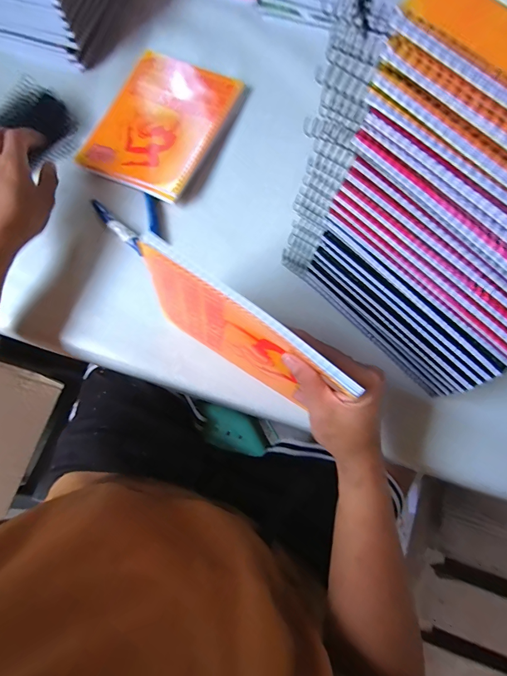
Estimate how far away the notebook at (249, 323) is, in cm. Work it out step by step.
Opposite edges: (139, 242), (361, 396)
True span: about 24.9 cm
Span in the image = sqrt((361 - 139)^2 + (396 - 242)^2) = 270 px
Focal length: about 360 px
Distance = focal length * true span / span in the image = 360 * 24.9 / 270 = 33.2 cm
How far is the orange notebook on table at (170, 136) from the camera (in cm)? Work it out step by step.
Opposite edges: (196, 66), (121, 184)
True span: about 17.9 cm
Span in the image = sqrt((196 - 121)^2 + (184 - 66)^2) = 140 px
Distance = focal length * true span / span in the image = 360 * 17.9 / 140 = 46.0 cm
